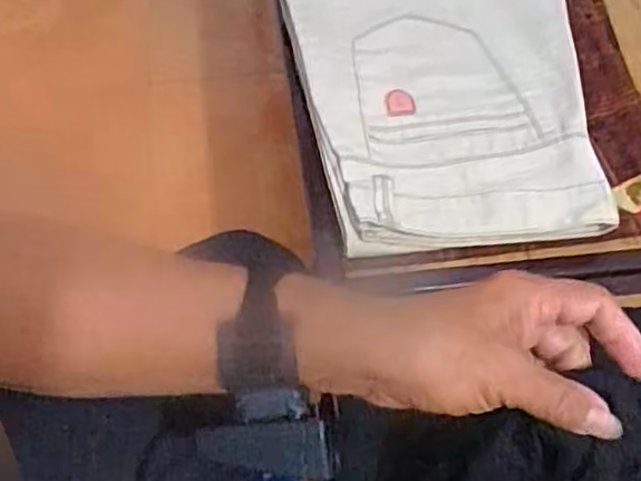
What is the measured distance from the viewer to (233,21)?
1211 millimetres

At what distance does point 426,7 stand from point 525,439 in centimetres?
47.5

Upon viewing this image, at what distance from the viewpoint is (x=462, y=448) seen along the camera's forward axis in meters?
0.403

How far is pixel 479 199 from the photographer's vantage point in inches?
23.20

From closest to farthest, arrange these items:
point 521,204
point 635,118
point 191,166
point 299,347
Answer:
1. point 299,347
2. point 521,204
3. point 635,118
4. point 191,166

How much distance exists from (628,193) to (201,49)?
0.813 metres

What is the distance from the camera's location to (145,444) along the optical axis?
45.1 centimetres

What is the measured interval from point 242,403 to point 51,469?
0.506 feet

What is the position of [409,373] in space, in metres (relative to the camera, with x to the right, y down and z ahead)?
(0.041, 0.061, 0.336)

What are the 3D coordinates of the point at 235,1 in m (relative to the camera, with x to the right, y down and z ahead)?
(-0.140, -0.393, 1.215)

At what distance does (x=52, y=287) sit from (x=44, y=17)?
112.8 cm

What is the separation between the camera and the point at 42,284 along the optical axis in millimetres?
322

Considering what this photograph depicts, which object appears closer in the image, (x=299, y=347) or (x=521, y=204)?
(x=299, y=347)

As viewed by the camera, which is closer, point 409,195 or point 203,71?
point 409,195

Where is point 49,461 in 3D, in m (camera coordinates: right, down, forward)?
(-0.161, 0.132, 0.429)

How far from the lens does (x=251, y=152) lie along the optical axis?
1179 mm

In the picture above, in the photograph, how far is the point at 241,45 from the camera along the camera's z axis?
1199mm

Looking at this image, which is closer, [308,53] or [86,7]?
[308,53]

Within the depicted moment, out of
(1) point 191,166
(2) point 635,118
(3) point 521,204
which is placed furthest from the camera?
(1) point 191,166

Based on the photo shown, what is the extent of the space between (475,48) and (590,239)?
0.712 feet

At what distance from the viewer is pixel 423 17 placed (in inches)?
28.28

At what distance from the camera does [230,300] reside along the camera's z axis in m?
0.341
